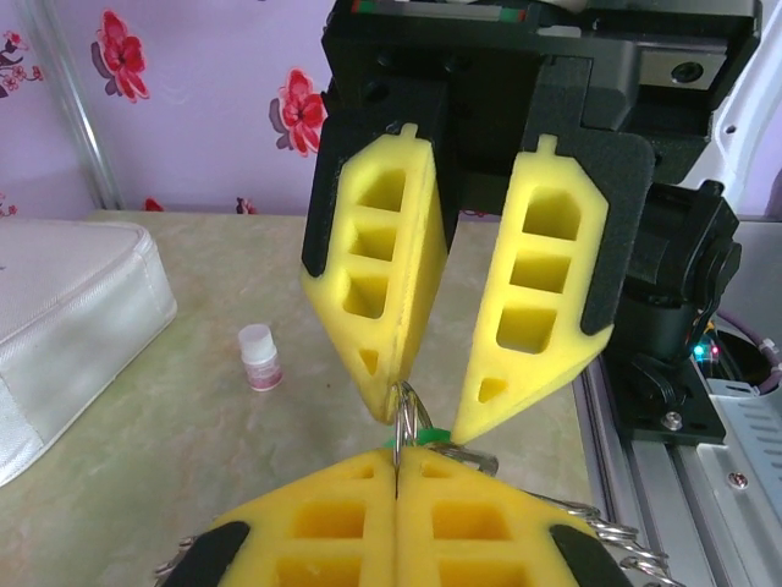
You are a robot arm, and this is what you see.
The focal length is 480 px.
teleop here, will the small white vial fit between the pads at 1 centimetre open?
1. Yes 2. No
2
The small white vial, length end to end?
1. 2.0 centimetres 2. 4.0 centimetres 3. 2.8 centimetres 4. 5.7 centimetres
4
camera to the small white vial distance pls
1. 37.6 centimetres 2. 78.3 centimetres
1
